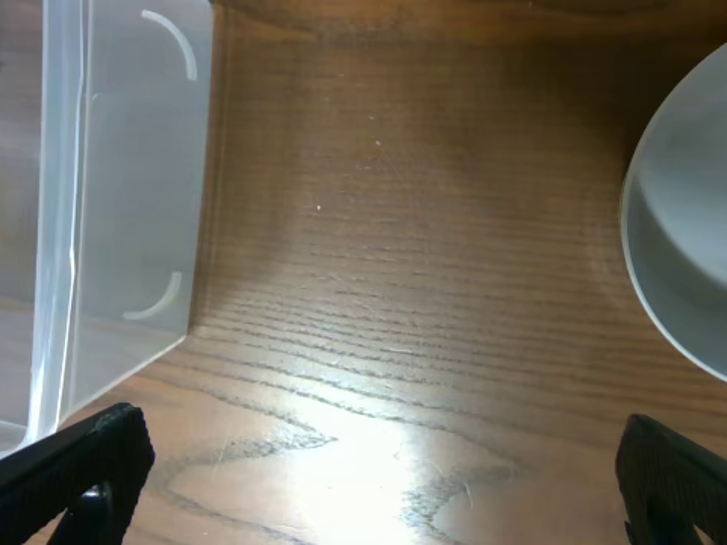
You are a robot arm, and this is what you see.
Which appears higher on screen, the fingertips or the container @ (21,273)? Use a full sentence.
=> The container @ (21,273) is higher in the photo.
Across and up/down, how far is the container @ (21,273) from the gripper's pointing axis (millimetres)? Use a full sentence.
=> To line the gripper up with the container @ (21,273) in its own frame, it should move 185 mm to the left and 35 mm down.
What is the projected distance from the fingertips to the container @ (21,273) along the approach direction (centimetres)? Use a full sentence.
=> The gripper's remaining advance to be level with the container @ (21,273) is 15.7 cm.
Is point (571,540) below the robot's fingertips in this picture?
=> Yes.
